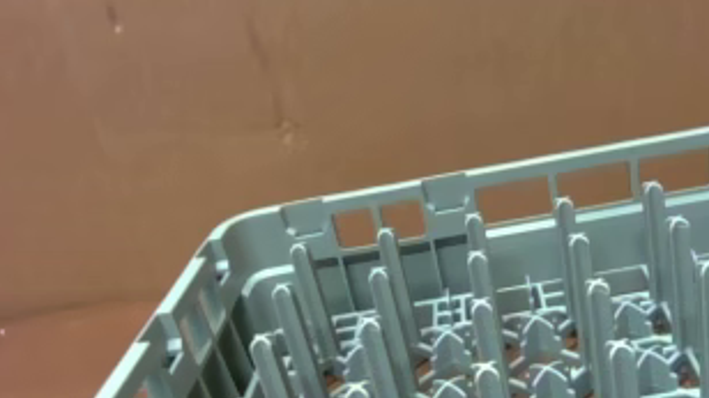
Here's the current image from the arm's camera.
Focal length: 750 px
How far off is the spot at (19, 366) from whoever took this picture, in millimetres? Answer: Looks like 617 mm.
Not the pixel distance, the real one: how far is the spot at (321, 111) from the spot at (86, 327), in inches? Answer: Roughly 10.8 in.
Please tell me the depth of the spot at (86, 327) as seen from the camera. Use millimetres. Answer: The camera is 657 mm from the spot at (86, 327).
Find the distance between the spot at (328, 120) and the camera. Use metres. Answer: Roughly 0.607 m.
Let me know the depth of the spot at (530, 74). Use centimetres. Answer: Looks like 57.3 cm.
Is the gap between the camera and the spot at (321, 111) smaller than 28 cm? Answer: Nope.
